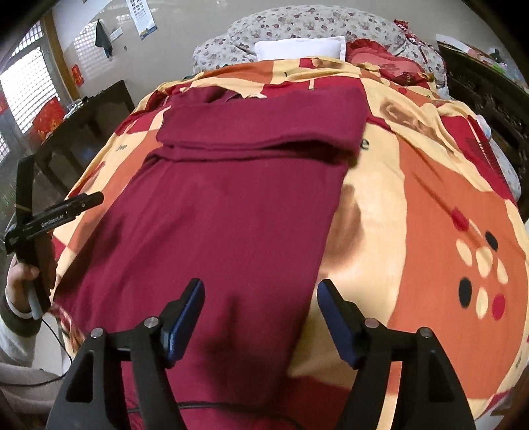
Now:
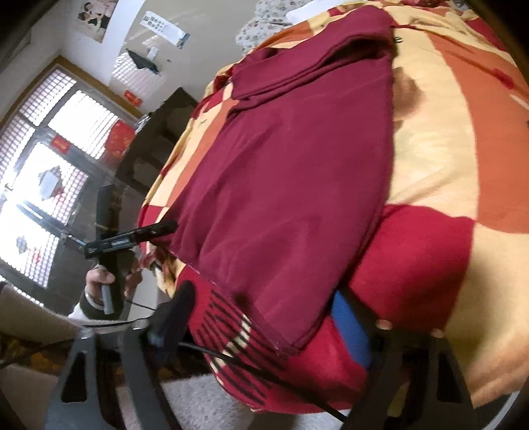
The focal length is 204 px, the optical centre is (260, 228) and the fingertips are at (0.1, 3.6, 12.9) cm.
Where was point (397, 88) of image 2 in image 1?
[338, 219]
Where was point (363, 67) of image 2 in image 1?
[311, 173]
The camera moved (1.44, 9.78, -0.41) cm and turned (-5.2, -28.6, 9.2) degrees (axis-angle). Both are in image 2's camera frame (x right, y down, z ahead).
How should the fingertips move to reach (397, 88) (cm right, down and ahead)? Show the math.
In image 1: (338, 219)
Lens distortion: too large to triangulate
Depth ≈ 13.4 cm
Right of the camera ≈ 13.9 cm
Down from the camera ≈ -14.2 cm
From the fingertips = (right, down, depth) - fingertips = (13.9, -14.2, 13.4) - (0.1, 3.6, 12.9) = (13.8, -17.8, 0.5) cm
Between the fingers? no
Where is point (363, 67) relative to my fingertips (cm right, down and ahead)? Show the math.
In image 1: (311, 173)
Lens distortion: too large to triangulate
Depth ≈ 16.2 cm
Right of the camera ≈ 12.3 cm
Down from the camera ≈ -19.1 cm
From the fingertips = (right, down, depth) - fingertips = (12.3, -19.1, 16.2) - (0.1, 3.6, 12.9) = (12.2, -22.7, 3.3) cm
Between the fingers? no
